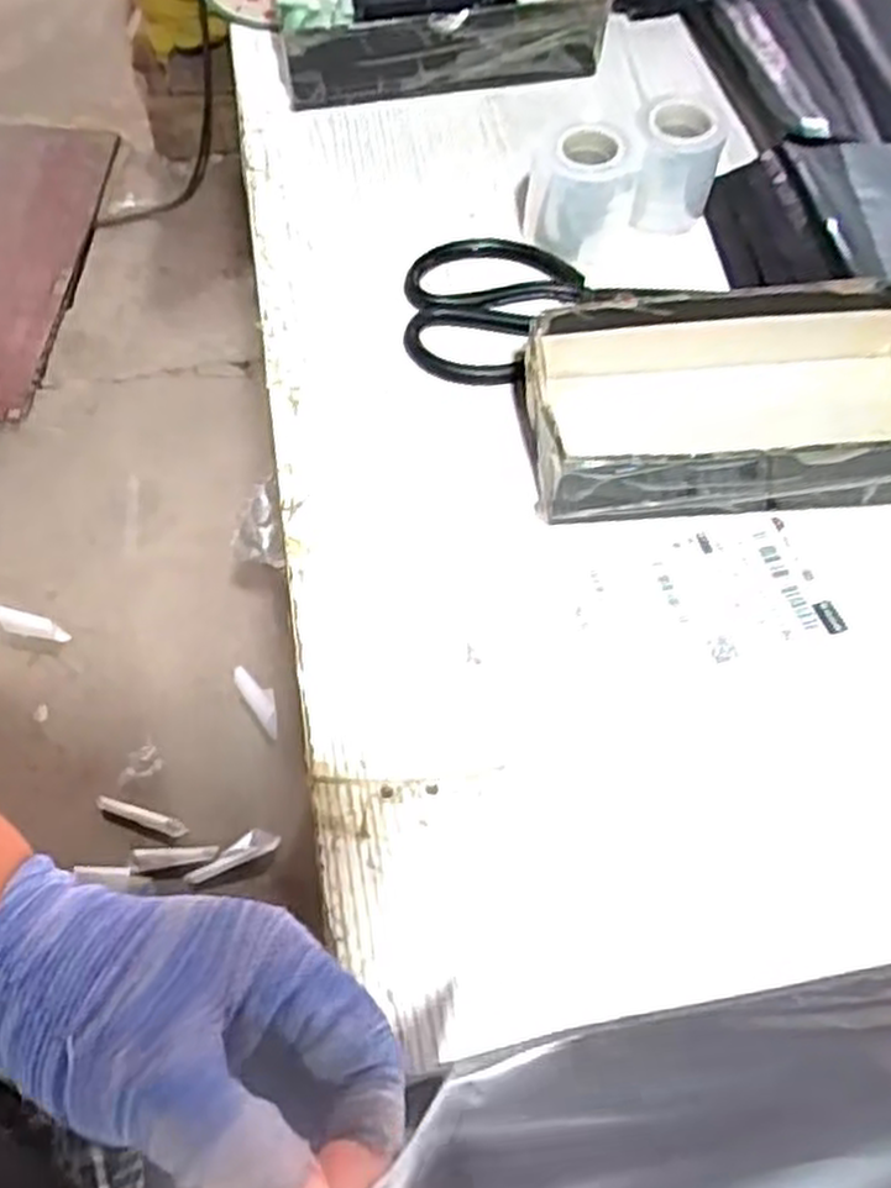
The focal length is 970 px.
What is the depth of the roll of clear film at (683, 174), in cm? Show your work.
Edge pixels: (686, 98), (671, 235)
Physical span: about 8.4 cm
Span in the image = sqrt((686 - 671)^2 + (235 - 98)^2) = 138 px
Depth = focal length * physical span / span in the image = 970 * 8.4 / 138 = 59.0 cm
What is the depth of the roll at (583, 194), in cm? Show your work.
Edge pixels: (614, 126), (533, 245)
Physical span: about 8.7 cm
Span in the image = sqrt((614 - 533)^2 + (245 - 126)^2) = 144 px
Depth = focal length * physical span / span in the image = 970 * 8.7 / 144 = 58.6 cm
